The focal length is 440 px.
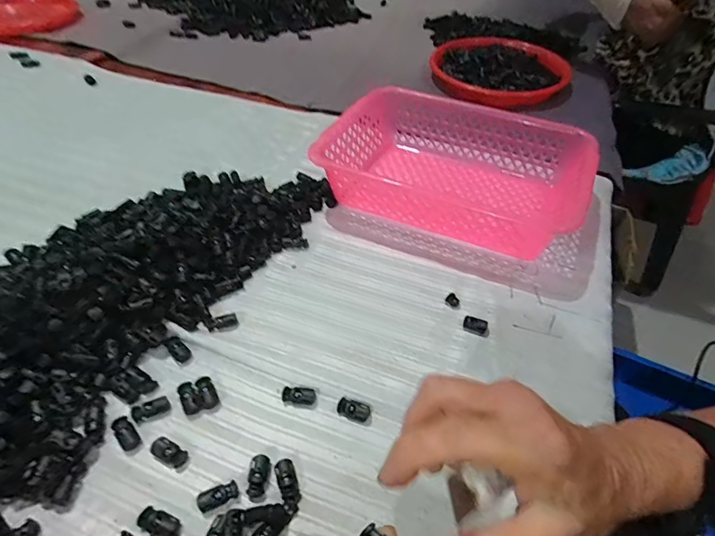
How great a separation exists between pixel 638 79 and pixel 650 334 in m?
0.585

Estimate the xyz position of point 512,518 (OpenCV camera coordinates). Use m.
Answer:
(0.065, 0.105, 0.179)

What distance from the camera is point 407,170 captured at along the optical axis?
0.574m

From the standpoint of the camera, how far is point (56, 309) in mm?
388

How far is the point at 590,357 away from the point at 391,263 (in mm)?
215

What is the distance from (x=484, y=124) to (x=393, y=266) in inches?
9.07

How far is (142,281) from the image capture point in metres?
0.420

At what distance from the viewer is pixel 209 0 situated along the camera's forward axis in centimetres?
93.7

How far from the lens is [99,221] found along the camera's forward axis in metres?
0.484

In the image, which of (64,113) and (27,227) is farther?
(64,113)

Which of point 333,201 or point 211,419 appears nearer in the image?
point 211,419

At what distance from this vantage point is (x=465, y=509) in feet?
0.590

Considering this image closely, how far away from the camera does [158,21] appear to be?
0.914m

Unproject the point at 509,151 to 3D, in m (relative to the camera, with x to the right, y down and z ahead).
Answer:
(0.194, -0.148, 0.542)

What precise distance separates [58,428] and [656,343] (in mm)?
1062

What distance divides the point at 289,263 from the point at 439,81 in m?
0.435

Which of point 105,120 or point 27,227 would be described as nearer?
point 27,227

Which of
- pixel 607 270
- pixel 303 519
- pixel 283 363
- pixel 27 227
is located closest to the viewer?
pixel 303 519

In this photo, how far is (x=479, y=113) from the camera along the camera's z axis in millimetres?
541

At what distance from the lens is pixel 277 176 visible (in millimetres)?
574

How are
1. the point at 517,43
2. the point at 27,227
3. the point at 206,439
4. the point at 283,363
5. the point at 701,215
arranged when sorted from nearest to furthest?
1. the point at 206,439
2. the point at 283,363
3. the point at 27,227
4. the point at 517,43
5. the point at 701,215

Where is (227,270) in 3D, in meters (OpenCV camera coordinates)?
(-0.128, 0.002, 0.453)

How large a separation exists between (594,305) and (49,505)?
46.8cm
